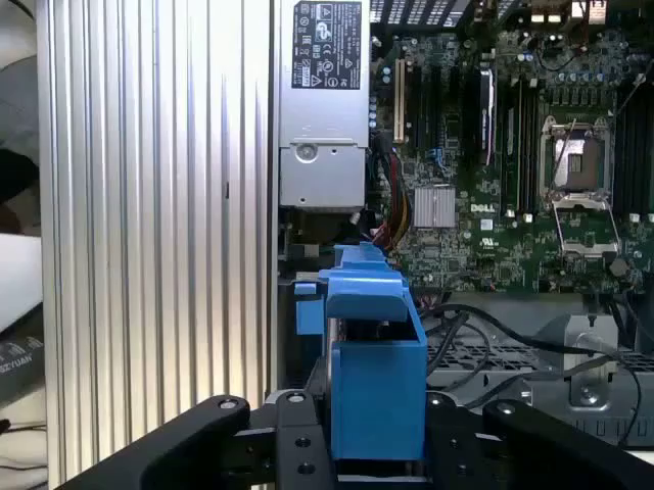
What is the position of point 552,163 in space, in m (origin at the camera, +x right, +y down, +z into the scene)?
(0.247, -0.095, 0.439)

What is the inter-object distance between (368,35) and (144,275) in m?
0.35

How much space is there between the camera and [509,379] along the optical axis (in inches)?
13.72

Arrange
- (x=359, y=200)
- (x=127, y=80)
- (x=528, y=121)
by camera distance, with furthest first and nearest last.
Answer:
(x=127, y=80)
(x=528, y=121)
(x=359, y=200)

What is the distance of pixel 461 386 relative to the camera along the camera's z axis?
0.37 metres

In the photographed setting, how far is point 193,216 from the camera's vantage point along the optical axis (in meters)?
0.47

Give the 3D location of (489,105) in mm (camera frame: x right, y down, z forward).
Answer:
(150, -133, 368)

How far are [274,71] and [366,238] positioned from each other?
0.17 meters

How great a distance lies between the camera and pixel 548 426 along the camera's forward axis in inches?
3.77

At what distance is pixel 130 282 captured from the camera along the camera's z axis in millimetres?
468

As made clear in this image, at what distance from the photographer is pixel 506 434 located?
0.10m

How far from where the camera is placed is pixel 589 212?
1.455 feet

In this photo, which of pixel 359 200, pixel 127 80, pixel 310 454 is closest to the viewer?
pixel 310 454

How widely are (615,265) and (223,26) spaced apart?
519mm

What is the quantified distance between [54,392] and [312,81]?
463 mm

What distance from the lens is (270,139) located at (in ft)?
0.98

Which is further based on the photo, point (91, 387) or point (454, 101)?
point (91, 387)

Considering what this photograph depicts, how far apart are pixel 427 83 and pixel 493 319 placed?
0.886 ft

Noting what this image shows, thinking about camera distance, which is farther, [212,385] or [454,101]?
[212,385]

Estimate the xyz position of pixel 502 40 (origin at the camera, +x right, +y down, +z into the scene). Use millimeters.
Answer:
(188, -224, 427)

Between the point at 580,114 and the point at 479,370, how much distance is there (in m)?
0.30

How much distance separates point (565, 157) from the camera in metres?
0.44

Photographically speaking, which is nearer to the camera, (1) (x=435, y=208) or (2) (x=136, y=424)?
(1) (x=435, y=208)
